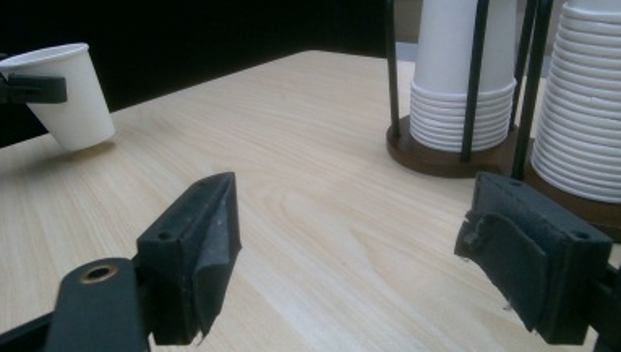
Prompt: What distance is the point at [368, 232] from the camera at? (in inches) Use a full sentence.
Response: In camera coordinates, the point at [368, 232] has a depth of 8.6 in.

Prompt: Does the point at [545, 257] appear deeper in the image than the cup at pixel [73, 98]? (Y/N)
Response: N.

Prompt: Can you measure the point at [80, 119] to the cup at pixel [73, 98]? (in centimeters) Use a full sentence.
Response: The segment joining the point at [80, 119] and the cup at pixel [73, 98] has a length of 2.1 cm.

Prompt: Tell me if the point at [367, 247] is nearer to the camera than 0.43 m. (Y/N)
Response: Y.

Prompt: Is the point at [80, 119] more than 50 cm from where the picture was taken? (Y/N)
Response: N.

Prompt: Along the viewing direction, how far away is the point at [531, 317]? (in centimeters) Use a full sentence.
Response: The depth of the point at [531, 317] is 7.4 cm.

